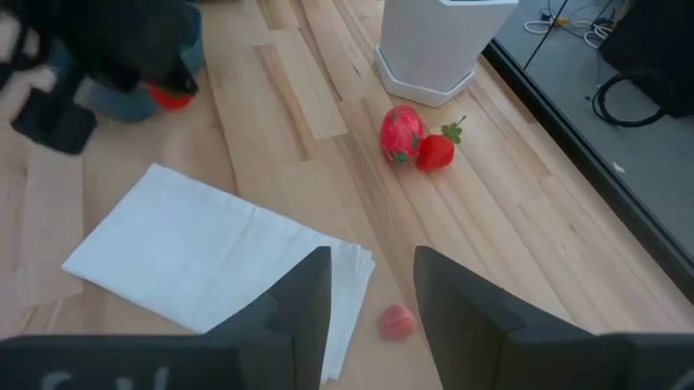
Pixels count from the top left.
* **end effector approach distance the strawberry at column 437, row 152 (m):** 0.269
* **fingertip distance (the pink ball) (m):** 0.193
* **lateral and vertical gripper move to the white plant pot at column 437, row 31 (m):** right 0.083; up 0.087
* **the strawberry at column 437, row 152 lateral position vs fingertips (m):** right 0.087
